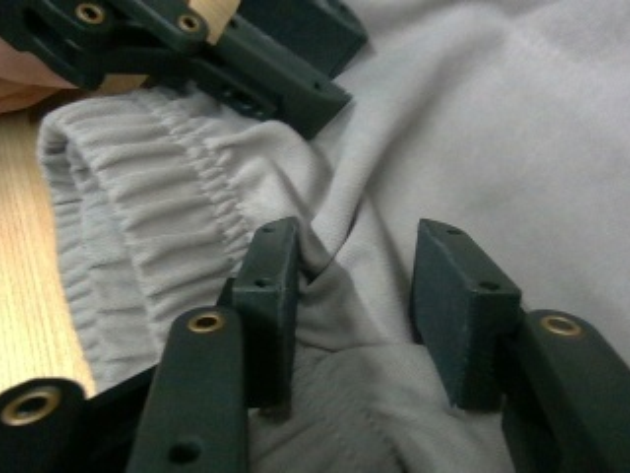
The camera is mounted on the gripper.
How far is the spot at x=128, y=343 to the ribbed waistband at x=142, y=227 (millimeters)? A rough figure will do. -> 26
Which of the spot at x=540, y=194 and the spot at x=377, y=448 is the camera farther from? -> spot at x=540, y=194
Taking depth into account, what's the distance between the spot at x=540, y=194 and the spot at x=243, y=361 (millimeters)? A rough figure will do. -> 81
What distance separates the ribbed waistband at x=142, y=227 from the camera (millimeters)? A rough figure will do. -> 95
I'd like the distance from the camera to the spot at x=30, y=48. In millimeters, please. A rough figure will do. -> 107
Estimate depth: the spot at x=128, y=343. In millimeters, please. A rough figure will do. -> 93
